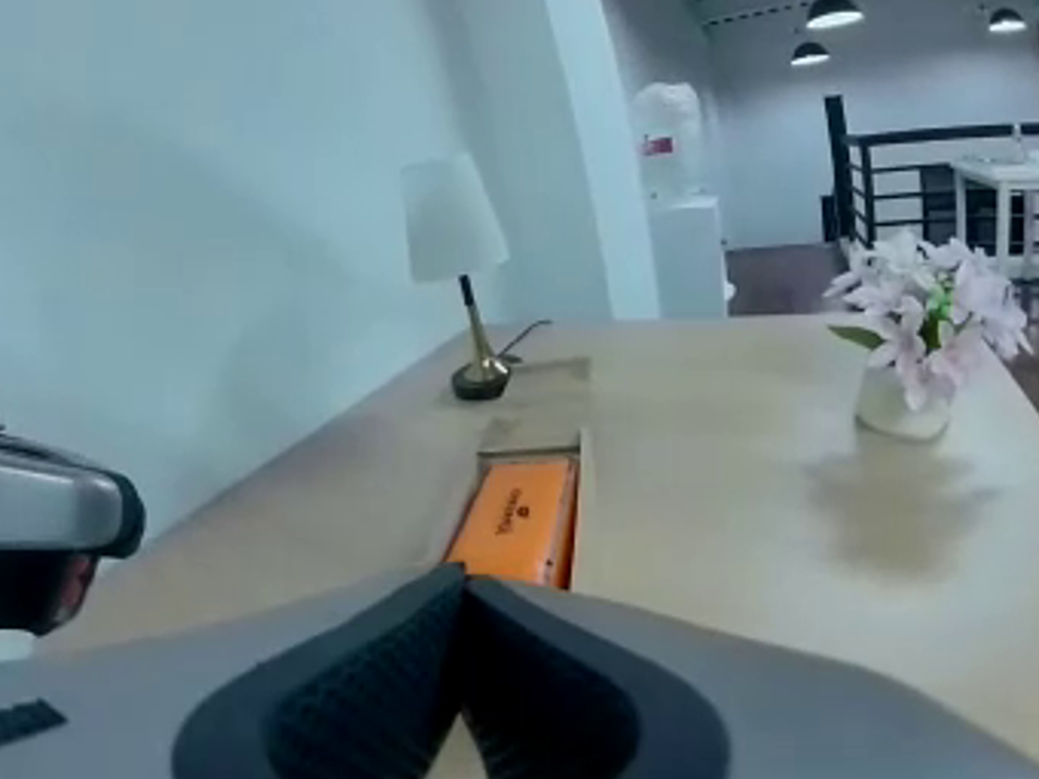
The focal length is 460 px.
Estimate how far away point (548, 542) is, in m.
0.316
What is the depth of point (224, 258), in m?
0.665
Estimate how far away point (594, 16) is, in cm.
129.7
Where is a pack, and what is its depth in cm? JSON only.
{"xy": [511, 520], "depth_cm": 34.4}
